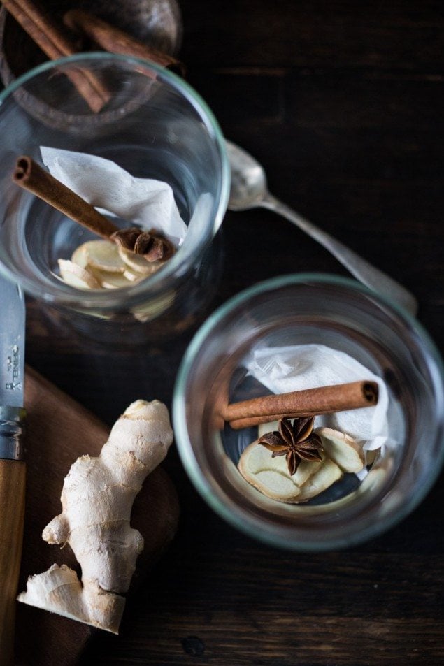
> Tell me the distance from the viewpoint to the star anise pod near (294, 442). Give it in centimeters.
46.3 cm or so.
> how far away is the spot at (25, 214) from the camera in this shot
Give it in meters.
The depth is 0.496 m.
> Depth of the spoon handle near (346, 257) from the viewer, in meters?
Its depth is about 0.509 m.
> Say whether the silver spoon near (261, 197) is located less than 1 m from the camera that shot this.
yes
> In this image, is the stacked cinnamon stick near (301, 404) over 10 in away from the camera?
yes
